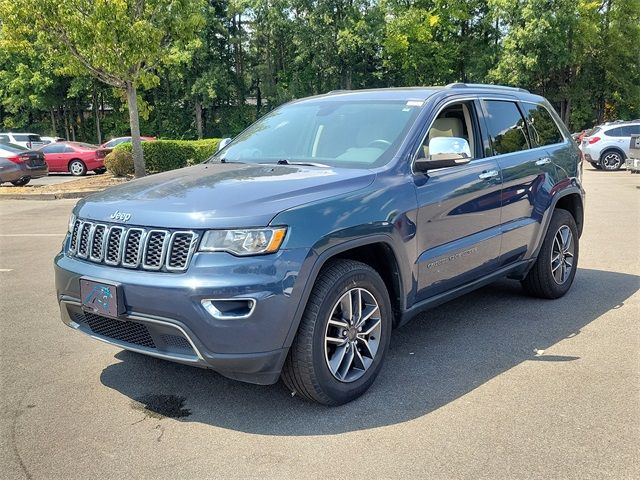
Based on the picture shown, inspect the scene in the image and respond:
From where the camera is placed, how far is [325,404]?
3582 mm

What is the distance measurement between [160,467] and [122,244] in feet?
3.92

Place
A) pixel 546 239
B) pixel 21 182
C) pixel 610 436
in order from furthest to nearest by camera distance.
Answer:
pixel 21 182 > pixel 546 239 > pixel 610 436

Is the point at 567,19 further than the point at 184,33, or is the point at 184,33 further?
the point at 567,19

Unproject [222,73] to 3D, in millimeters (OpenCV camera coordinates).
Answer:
(-7045, -12031, 44375)

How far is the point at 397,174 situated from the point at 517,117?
2.05m

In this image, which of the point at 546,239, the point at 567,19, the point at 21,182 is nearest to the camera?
the point at 546,239

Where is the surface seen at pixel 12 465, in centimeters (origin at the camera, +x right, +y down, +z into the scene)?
(-152, 112, 304)

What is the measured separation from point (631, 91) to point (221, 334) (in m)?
44.8

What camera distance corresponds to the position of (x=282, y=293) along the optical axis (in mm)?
3162

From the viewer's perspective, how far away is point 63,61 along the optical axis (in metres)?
17.6

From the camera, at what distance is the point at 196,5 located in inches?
700

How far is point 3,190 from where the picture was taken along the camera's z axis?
55.2 ft

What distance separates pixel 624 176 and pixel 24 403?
19.2 metres

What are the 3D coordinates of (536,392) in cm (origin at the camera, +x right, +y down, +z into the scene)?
(133, 94, 378)

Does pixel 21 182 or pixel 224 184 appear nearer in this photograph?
pixel 224 184

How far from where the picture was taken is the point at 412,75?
147ft

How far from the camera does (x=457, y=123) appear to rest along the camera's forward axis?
4.76 m

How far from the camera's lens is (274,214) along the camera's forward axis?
323cm

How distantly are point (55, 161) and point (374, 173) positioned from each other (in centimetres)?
2266

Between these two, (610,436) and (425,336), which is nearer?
(610,436)

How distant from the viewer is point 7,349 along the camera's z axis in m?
4.64

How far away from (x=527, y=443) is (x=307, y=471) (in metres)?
1.16
